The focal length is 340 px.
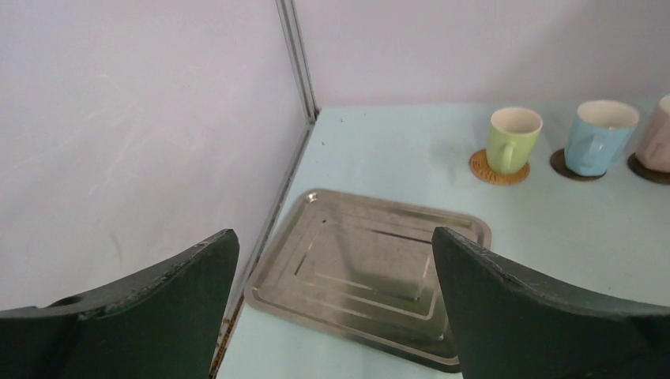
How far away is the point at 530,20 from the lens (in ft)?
2.266

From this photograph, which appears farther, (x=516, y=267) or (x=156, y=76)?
(x=156, y=76)

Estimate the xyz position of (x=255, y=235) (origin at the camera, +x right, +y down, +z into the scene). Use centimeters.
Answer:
(-16.1, 9.0, 66.8)

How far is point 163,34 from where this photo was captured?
1.400ft

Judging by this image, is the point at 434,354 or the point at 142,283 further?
the point at 434,354

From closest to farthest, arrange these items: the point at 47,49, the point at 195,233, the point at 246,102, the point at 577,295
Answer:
the point at 577,295, the point at 47,49, the point at 195,233, the point at 246,102

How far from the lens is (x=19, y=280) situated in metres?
0.283

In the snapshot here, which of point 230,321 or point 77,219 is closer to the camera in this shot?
point 77,219

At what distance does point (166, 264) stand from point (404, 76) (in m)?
0.811

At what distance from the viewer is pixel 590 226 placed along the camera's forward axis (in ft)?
1.761

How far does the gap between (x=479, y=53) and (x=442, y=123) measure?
17.1 cm

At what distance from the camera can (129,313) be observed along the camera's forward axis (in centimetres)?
7.0

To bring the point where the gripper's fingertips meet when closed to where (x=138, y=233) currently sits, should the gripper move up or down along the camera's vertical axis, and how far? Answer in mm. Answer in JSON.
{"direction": "down", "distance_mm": 32}

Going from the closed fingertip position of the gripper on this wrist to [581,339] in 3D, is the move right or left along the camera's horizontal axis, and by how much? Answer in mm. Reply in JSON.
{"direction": "right", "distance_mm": 43}

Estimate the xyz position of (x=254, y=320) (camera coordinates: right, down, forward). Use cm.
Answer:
(-12.6, 19.7, 51.1)

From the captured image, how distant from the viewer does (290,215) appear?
646 millimetres

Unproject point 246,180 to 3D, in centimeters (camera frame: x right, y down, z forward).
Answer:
(-16.9, -1.8, 63.1)

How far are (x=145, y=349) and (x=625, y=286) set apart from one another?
59.4 centimetres

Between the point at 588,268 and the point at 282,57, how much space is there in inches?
27.65

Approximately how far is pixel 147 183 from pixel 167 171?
0.120ft

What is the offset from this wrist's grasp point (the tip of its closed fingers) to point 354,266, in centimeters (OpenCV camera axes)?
(2.9, 10.5, 40.2)

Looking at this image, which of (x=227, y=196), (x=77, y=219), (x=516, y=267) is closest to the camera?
(x=516, y=267)

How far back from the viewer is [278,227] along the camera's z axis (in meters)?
0.635

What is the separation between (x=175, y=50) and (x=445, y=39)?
0.563 m

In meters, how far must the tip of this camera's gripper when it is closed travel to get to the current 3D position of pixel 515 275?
0.078

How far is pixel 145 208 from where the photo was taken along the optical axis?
0.409 meters

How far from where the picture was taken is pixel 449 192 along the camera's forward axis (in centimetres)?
63.4
